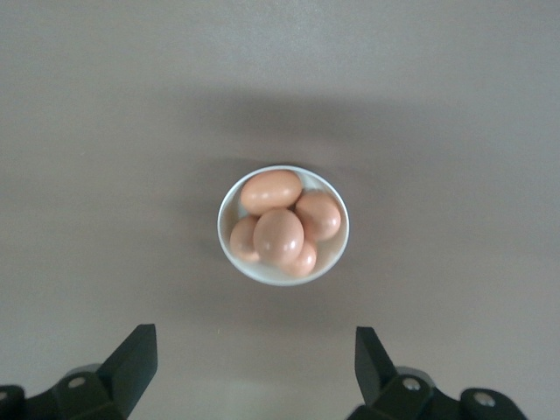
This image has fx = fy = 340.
Which ways, and how much each, should the gripper shift so its fingertips land on the bowl seen at column 329, row 249? Tell me briefly. The move is 5.7 centimetres right, 0.4 centimetres up and 16.1 centimetres forward.
How do I reposition the tool tip sideways and up or down so it's aimed at the brown egg seen at column 273, row 188? Tell me briefly. Shift 0.4 centimetres right and 6.4 centimetres up.
